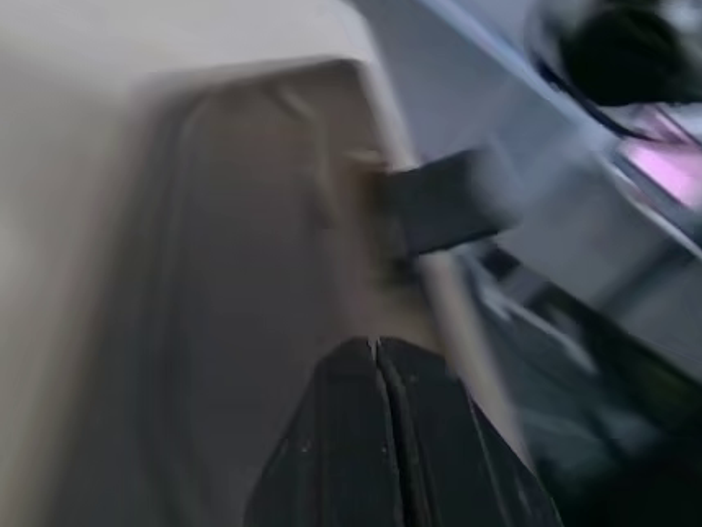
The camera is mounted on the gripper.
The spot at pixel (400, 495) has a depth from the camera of 6.2 cm.
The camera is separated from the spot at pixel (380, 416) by 7.0 cm.
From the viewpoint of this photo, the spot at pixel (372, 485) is 6.2 cm away.
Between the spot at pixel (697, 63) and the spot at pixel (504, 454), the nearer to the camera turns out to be the spot at pixel (504, 454).
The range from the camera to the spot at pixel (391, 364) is 8.0 cm.
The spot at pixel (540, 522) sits 6.2 cm from the camera.
